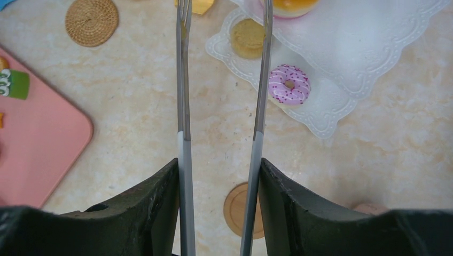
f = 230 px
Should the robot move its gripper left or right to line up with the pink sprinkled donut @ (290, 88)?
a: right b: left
a: right

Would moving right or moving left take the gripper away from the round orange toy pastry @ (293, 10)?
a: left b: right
a: left

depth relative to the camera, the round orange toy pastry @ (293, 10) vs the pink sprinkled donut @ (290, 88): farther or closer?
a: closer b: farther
a: closer

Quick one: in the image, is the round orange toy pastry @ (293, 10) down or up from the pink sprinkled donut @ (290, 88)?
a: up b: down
a: up

